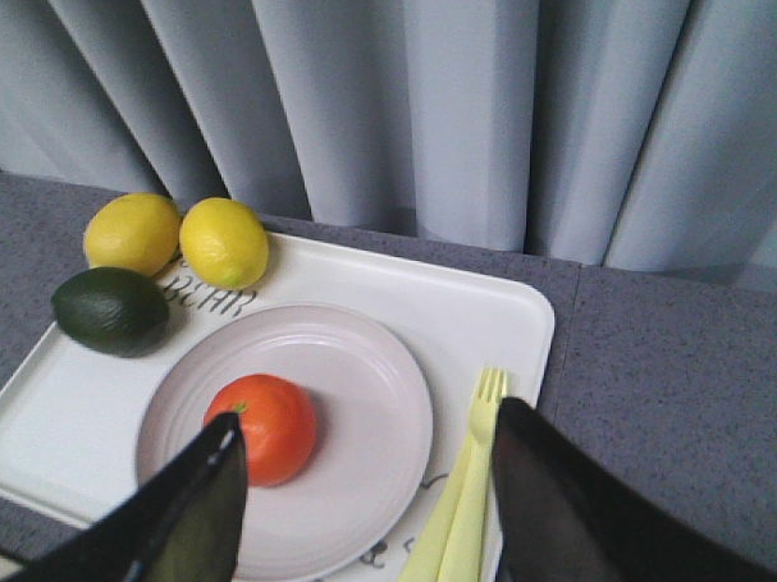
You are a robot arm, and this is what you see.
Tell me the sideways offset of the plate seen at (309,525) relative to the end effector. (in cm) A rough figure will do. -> 4 cm left
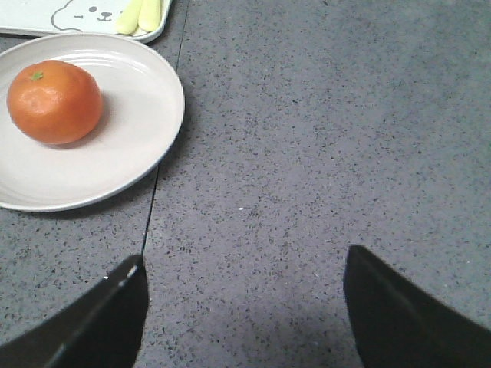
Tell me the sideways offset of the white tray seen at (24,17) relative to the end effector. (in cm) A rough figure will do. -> 25 cm left
